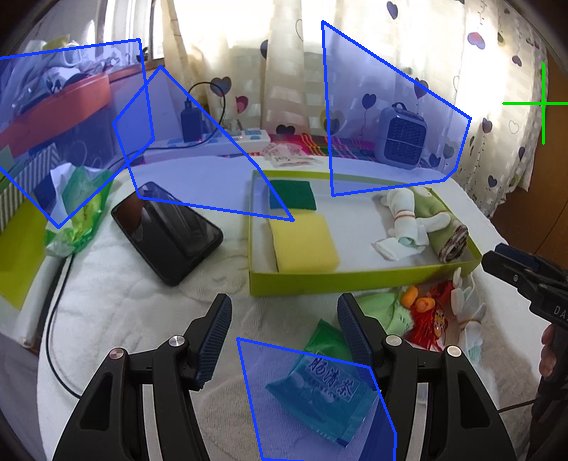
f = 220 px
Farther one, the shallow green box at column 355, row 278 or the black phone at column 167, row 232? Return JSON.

{"value": "black phone"}

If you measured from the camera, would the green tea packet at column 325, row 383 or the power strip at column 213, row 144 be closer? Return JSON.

{"value": "green tea packet"}

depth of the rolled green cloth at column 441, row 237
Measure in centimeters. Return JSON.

{"value_cm": 21.2}

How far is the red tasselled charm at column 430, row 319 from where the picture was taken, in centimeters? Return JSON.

{"value_cm": 15.4}

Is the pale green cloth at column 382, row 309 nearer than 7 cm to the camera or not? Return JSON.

{"value": false}

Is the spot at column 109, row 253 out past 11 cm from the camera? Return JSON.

{"value": true}

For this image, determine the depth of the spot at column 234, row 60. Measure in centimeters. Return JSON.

{"value_cm": 33.1}

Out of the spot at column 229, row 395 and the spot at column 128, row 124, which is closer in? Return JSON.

{"value": "spot at column 229, row 395"}

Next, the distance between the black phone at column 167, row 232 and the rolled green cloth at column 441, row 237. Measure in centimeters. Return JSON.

{"value_cm": 30.7}

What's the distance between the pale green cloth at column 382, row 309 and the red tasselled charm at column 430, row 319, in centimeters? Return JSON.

{"value_cm": 5.3}

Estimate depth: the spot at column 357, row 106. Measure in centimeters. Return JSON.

{"value_cm": 43.5}

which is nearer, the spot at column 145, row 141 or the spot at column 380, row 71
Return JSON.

{"value": "spot at column 380, row 71"}

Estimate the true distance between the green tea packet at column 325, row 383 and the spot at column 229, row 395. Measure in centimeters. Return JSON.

{"value_cm": 6.8}

